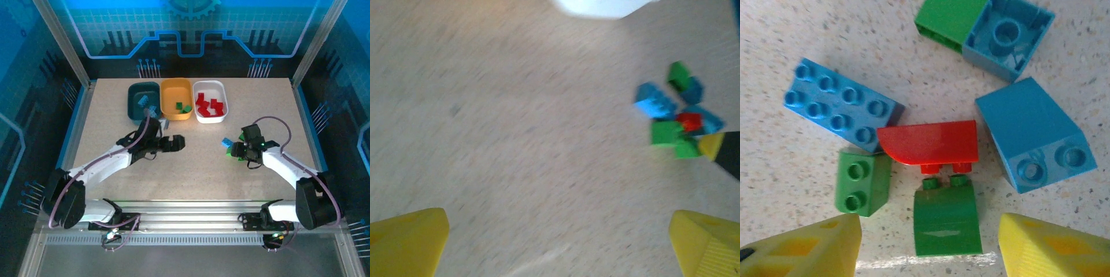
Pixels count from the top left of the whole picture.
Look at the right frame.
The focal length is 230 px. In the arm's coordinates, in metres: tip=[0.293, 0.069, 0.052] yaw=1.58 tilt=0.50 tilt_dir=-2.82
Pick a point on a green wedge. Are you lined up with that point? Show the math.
Green wedge: pixel (947, 222)
Going straight down, the gripper lands at: (935, 211)
Offset right in the picture ≈ 0.006 m
Offset up in the picture ≈ -0.004 m
Picture right, in the arm's axes = (cos(yaw), sin(yaw)) = (cos(1.58), sin(1.58)) = (-0.009, 1.000)
Picture up, in the arm's axes = (-sin(yaw), cos(yaw)) = (-1.000, -0.009)
Move = offset right × picture right + offset up × picture up = 0.006 × (-0.009, 1.000) + (-0.004) × (-1.000, -0.009) = (0.004, 0.006) m
New position = tip + move = (0.293, 0.069) + (0.004, 0.006) = (0.297, 0.075) m
Distance to move = √(0.004² + 0.006²) = 0.007 m
Lined up (within 0.02 m)? 0.007 < 0.02, so yes
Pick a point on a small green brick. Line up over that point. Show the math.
Small green brick: pixel (861, 183)
Going straight down, the gripper lands at: (935, 211)
Offset right in the picture ≈ -0.038 m
Offset up in the picture ≈ 0.013 m
Picture right, in the arm's axes = (cos(yaw), sin(yaw)) = (cos(1.58), sin(1.58)) = (-0.009, 1.000)
Picture up, in the arm's axes = (-sin(yaw), cos(yaw)) = (-1.000, -0.009)
Move = offset right × picture right + offset up × picture up = -0.038 × (-0.009, 1.000) + 0.013 × (-1.000, -0.009) = (-0.013, -0.038) m
New position = tip + move = (0.293, 0.069) + (-0.013, -0.038) = (0.280, 0.031) m
Distance to move = √((-0.013)² + (-0.038)²) = 0.040 m
Lined up before the move (within 0.02 m)? 0.040 ≥ 0.02, so no
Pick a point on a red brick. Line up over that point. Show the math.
Red brick: pixel (931, 143)
Going straight down, the gripper lands at: (935, 211)
Offset right in the picture ≈ -0.001 m
Offset up in the picture ≈ 0.034 m
Picture right, in the arm's axes = (cos(yaw), sin(yaw)) = (cos(1.58), sin(1.58)) = (-0.009, 1.000)
Picture up, in the arm's axes = (-sin(yaw), cos(yaw)) = (-1.000, -0.009)
Move = offset right × picture right + offset up × picture up = -0.001 × (-0.009, 1.000) + 0.034 × (-1.000, -0.009) = (-0.034, -0.001) m
New position = tip + move = (0.293, 0.069) + (-0.034, -0.001) = (0.259, 0.068) m
Distance to move = √((-0.034)² + (-0.001)²) = 0.034 m
Lined up before the move (within 0.02 m)? 0.034 ≥ 0.02, so no
